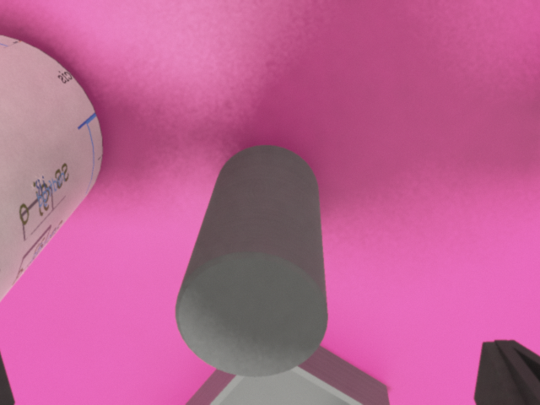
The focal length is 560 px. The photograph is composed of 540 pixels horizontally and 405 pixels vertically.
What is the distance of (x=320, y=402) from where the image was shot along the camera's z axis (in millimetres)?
239

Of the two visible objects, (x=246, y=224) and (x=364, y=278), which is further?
(x=364, y=278)

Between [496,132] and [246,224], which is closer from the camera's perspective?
[246,224]

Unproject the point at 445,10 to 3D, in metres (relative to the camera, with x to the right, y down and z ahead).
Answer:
(0.054, -0.059, 0.172)

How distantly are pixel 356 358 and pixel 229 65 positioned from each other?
129 millimetres

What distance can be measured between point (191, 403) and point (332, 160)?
123 mm

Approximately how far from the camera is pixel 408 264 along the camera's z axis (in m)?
0.212

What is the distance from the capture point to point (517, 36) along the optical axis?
174 millimetres

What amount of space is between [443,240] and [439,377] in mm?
66

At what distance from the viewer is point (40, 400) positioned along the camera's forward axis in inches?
9.83

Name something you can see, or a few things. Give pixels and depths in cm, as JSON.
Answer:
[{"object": "cylinder", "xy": [257, 267], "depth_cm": 12.8}]

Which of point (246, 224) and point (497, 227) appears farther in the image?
point (497, 227)

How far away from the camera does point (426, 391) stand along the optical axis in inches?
9.36

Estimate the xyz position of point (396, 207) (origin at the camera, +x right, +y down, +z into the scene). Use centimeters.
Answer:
(4.6, 0.2, 20.2)

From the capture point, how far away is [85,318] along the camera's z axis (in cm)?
22.9

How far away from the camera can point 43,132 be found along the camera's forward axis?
153 millimetres

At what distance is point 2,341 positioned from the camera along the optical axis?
0.236m

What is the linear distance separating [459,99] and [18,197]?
0.135 m
